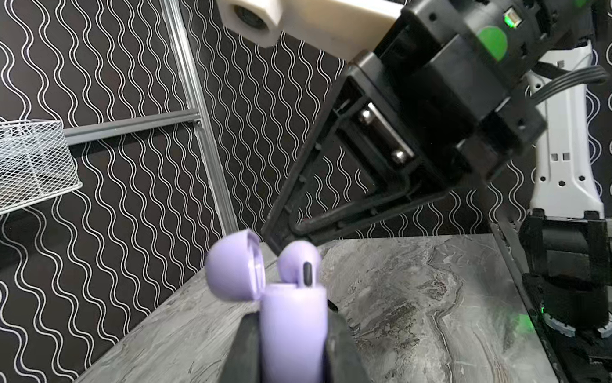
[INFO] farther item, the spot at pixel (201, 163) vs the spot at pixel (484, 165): the spot at pixel (201, 163)
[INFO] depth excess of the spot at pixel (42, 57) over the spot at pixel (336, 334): 0.460 metres
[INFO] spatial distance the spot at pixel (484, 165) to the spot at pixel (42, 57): 0.769 metres
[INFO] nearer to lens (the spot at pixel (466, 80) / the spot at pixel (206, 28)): the spot at pixel (466, 80)
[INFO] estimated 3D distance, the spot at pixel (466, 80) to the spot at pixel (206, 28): 0.888 metres
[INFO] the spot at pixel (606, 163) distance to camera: 0.585 metres
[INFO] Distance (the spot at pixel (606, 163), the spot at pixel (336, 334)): 0.766 metres
